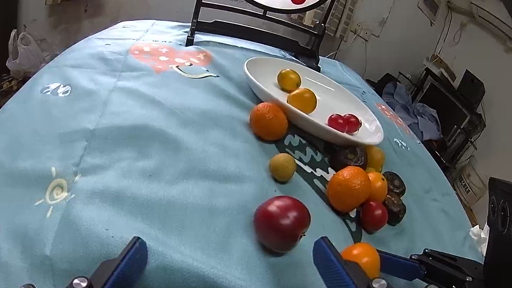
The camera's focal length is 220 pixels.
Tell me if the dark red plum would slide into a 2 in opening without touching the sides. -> yep
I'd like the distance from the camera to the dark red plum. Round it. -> Depth: 5 in.
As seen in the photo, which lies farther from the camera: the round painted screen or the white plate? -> The farther one is the round painted screen.
